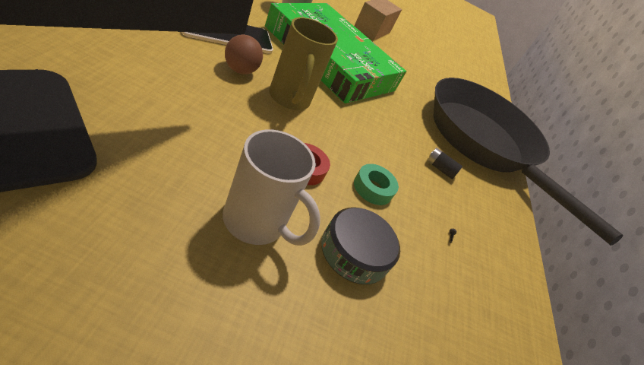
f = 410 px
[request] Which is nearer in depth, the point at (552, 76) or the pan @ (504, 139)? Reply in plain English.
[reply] Pretty sure it's the pan @ (504, 139).
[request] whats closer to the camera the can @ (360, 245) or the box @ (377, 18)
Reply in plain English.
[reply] That would be the can.
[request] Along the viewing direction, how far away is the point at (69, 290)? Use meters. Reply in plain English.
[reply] Somewhere near 0.332 metres.
